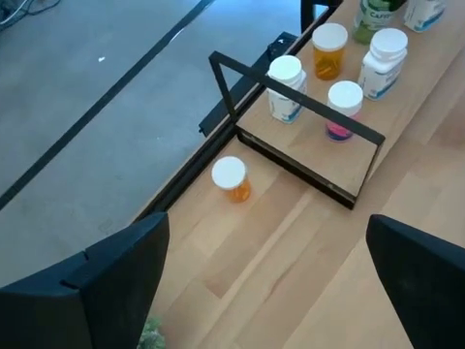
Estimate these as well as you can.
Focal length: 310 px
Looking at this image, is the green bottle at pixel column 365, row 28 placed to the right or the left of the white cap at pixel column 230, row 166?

right

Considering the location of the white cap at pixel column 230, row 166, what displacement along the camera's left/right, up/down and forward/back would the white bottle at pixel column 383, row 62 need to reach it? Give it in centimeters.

left: 18.7 cm, down: 12.5 cm and forward: 3.1 cm

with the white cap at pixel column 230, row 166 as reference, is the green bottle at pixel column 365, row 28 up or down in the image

up

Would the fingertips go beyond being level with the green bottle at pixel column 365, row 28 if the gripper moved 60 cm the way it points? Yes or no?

yes

